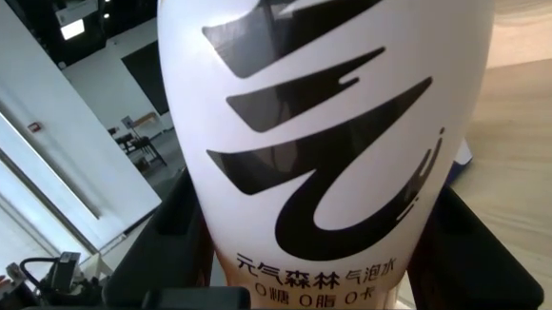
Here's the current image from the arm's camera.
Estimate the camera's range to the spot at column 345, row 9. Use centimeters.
~4.9 cm
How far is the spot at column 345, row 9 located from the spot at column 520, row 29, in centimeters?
~65.6 cm
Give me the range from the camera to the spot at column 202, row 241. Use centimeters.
~8.5 cm
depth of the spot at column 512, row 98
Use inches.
~18.7 in
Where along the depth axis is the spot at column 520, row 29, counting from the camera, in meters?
~0.525 m
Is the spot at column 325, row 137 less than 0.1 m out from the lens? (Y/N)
Y
